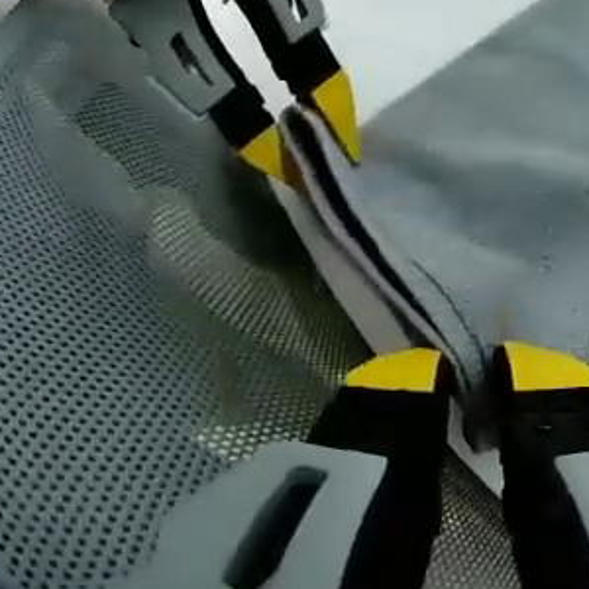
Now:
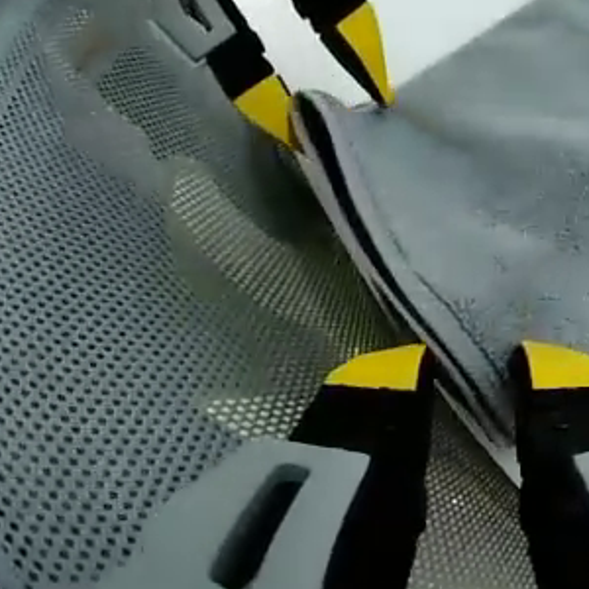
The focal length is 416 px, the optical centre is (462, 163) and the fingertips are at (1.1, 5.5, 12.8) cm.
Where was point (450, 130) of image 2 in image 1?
[422, 160]
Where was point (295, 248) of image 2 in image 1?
[275, 276]
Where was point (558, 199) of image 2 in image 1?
[530, 218]
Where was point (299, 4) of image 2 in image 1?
[276, 67]
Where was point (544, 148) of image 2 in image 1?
[514, 171]
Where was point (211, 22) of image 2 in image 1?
[211, 78]
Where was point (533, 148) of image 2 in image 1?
[502, 172]
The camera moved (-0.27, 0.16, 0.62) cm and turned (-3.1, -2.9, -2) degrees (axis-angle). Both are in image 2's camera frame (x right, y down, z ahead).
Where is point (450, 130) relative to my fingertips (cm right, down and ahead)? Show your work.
Same point in image 1: (422, 160)
Lens distortion: small
With the camera's turn undone = (422, 160) rotated by (3.1, 2.9, 2) degrees = (444, 136)
Disparity in x = 444 - 450 = -6 px, too small to triangulate
Estimated depth ≈ 19.2 cm
Right of the camera = (x - centre x) · depth / focal length = (450 - 462) · 19.2 / 416 = -0.6 cm
Down from the camera = (y - centre y) · depth / focal length = (130 - 163) · 19.2 / 416 = -1.5 cm
From the fingertips = (right, down, depth) - fingertips = (-0.6, -1.5, 19.2) - (1.1, 5.5, 12.8) = (-1.7, -7.0, 6.4) cm
Would closing now pinch that exact spot? no
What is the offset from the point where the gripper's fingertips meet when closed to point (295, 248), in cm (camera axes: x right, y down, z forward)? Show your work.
Same point in image 1: (275, 276)
Lens distortion: too large to triangulate
Estimated depth ≈ 17.3 cm
Right of the camera ≈ -7.5 cm
Down from the camera ≈ 3.8 cm
From the fingertips = (right, down, depth) - fingertips = (-7.5, 3.8, 17.3) - (1.1, 5.5, 12.8) = (-8.6, -1.7, 4.5) cm
Would closing now pinch that exact spot? no
